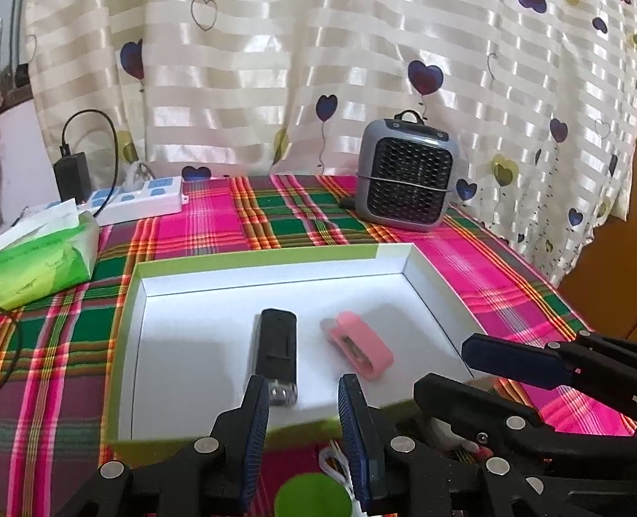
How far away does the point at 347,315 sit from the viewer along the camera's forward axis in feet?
0.69

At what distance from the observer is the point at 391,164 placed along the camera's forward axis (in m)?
0.35

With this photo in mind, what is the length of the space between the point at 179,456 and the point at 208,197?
40.0cm

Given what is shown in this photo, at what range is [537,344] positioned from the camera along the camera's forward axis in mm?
245

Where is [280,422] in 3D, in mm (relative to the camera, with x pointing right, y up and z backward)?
(-21, -94, -163)

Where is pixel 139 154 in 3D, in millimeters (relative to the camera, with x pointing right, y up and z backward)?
(-269, 168, -412)

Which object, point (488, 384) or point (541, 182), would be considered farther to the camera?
point (541, 182)

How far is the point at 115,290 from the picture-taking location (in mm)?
239

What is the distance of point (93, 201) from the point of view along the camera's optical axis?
1.083ft

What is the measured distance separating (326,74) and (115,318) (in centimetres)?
41.3

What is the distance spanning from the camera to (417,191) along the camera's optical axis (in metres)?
0.36

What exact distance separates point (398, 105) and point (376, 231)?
274 millimetres

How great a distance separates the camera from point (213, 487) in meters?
0.06

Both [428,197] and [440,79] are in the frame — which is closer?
[428,197]

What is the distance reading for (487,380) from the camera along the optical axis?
17.1 centimetres

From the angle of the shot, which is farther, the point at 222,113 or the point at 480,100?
the point at 480,100

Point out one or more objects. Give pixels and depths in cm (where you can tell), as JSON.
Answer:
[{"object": "pink oblong case", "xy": [362, 345], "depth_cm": 19.5}, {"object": "shallow white cardboard tray", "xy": [139, 283], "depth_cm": 21.8}, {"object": "plaid tablecloth", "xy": [20, 365]}, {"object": "round green-lidded container", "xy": [312, 507], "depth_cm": 10.3}]

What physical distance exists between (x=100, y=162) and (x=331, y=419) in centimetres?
47.1
